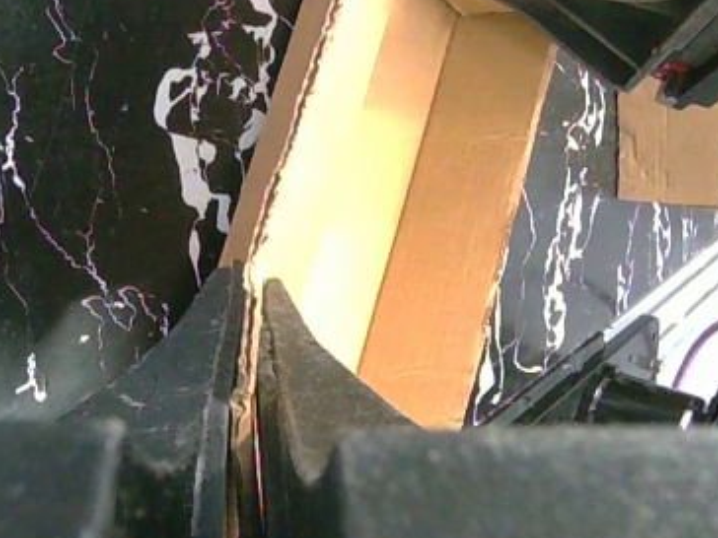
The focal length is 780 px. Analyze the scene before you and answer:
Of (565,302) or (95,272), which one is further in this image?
(565,302)

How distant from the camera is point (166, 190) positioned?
0.248 meters

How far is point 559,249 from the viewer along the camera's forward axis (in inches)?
18.65

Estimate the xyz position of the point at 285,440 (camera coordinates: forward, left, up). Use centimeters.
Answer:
(7.3, 0.7, -1.6)

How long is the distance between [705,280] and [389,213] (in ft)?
1.514

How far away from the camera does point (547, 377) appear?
1.637 ft

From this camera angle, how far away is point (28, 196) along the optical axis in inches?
8.27

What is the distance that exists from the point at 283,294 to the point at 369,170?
186 millimetres

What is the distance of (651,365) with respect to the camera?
0.607 meters

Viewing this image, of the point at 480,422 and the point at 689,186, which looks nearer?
the point at 480,422

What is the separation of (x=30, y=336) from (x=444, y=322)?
16.0 cm

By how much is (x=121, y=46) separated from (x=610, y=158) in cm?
36.2

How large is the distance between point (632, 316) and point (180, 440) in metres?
0.554

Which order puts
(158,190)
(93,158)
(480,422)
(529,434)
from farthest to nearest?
(480,422), (158,190), (93,158), (529,434)

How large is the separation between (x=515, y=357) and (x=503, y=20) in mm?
203

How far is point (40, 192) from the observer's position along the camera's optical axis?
0.698ft

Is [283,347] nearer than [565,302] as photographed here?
Yes

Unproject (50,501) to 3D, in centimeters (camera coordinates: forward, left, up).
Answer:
(3.1, 1.3, -1.0)

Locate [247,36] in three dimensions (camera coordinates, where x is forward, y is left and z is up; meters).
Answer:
(0.260, 0.038, 0.080)

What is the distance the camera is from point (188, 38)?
0.791 feet

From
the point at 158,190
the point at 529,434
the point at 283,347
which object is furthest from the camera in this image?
the point at 158,190

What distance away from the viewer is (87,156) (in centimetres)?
22.2

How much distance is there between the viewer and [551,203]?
0.456m
